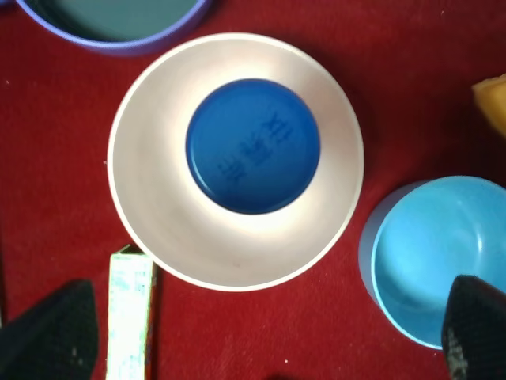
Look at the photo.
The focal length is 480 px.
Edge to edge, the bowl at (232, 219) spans 15.4 cm.
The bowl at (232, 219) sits 35.9 cm from the camera.
